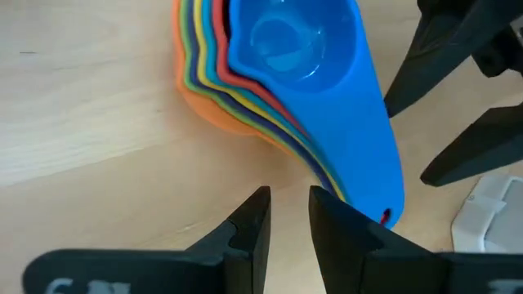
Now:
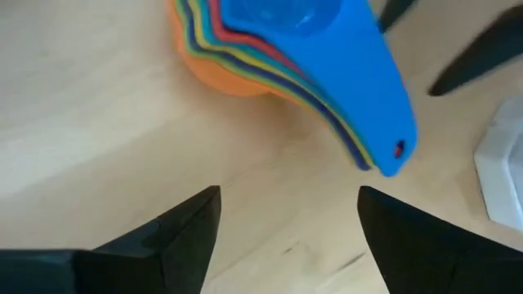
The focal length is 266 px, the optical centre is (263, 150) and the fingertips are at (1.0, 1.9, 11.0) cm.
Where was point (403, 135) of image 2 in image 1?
[390, 204]
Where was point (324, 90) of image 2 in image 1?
[320, 148]
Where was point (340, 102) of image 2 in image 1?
[331, 164]
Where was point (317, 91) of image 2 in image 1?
[312, 146]
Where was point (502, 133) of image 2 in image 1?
[480, 210]
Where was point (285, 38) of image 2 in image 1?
[290, 93]
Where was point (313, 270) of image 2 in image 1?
out of view
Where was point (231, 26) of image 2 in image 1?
[237, 70]
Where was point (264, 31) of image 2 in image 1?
[270, 81]
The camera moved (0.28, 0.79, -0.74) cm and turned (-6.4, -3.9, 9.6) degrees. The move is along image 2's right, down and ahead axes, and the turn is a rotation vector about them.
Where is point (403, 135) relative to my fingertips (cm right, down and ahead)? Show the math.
In image 1: (390, 204)
Lens distortion: small
With the camera's turn undone = (390, 204) rotated by (6.4, 3.9, -9.6) degrees = (416, 151)
Parallax in y = 151 - 135 = 16 px
Pixels from centre = 151 - 150 = 1 px
Depth = (focal length * move down - pixels from centre * move ahead) / parallax = (266 * 0.79 - 1 * (-0.74)) / 16 = (210.14 - (-0.74)) / 16 = 210.88 / 16 = 13.2 cm
Right of the camera = (x - centre x) * depth / focal length = (403 - 263) * 13.2 / 266 = 6.9 cm
Down from the camera = (y - centre y) * depth / focal length = (135 - 150) * 13.2 / 266 = -0.7 cm
Offset = (right, down, depth) - fingertips = (6.9, -0.7, 13.2) - (1.0, 1.9, 11.0) = (5.9, -2.6, 2.2) cm
Is that point where the fingertips would close? no
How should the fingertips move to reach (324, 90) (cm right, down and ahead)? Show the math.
In image 1: (320, 148)
Lens distortion: small
With the camera's turn undone = (320, 148) rotated by (6.4, 3.9, -9.6) degrees = (336, 107)
Parallax in y = 107 - 90 = 17 px
Pixels from centre = 107 - 150 = -43 px
Depth = (focal length * move down - pixels from centre * move ahead) / parallax = (266 * 0.79 - (-43) * (-0.74)) / 17 = (210.14 - 31.82) / 17 = 178.32 / 17 = 10.5 cm
Right of the camera = (x - centre x) * depth / focal length = (324 - 263) * 10.5 / 266 = 2.4 cm
Down from the camera = (y - centre y) * depth / focal length = (90 - 150) * 10.5 / 266 = -2.4 cm
Offset = (right, down, depth) - fingertips = (2.4, -2.4, 10.5) - (1.0, 1.9, 11.0) = (1.4, -4.3, -0.5) cm
Is that point where the fingertips would close? no
